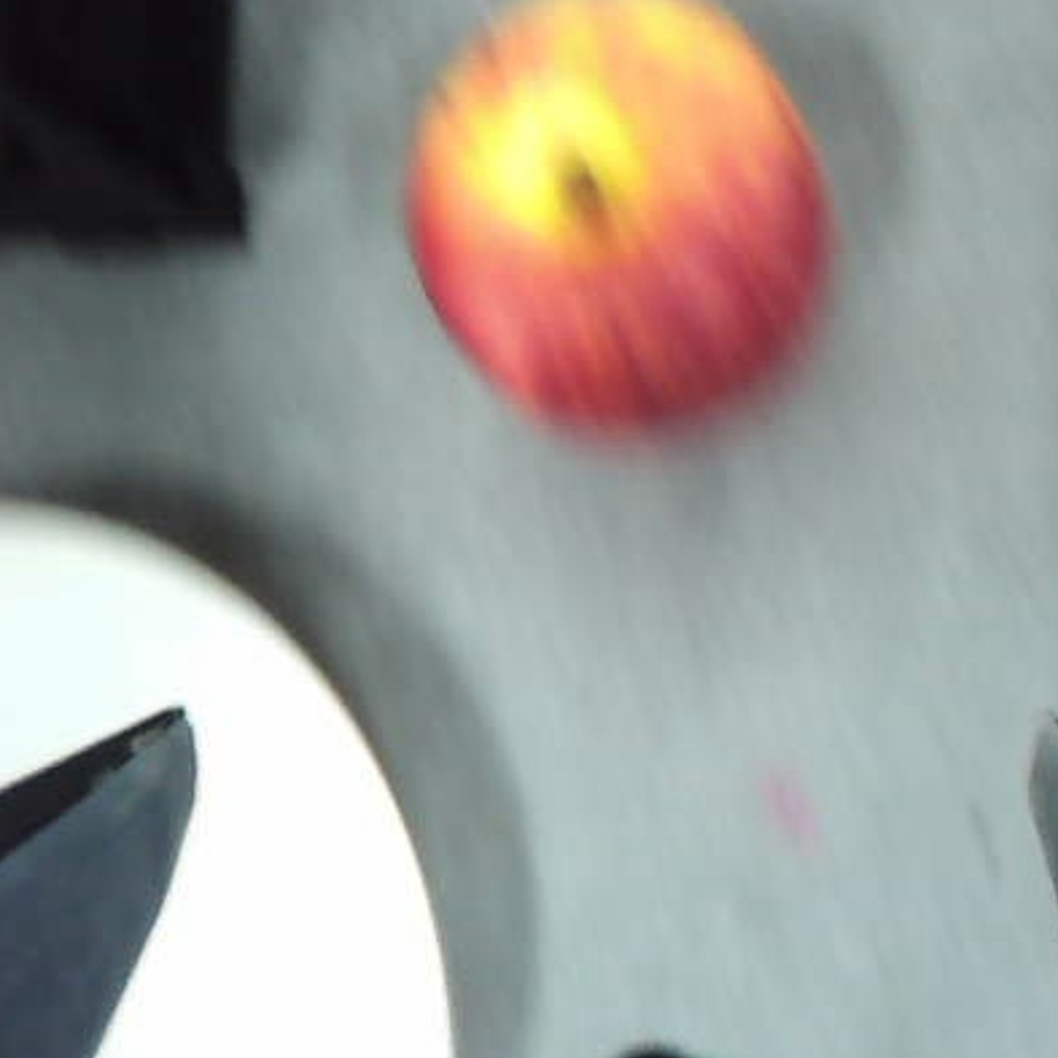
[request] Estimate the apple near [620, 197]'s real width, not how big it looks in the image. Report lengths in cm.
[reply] 6.7 cm
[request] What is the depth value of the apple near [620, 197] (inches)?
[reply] 7.7 in
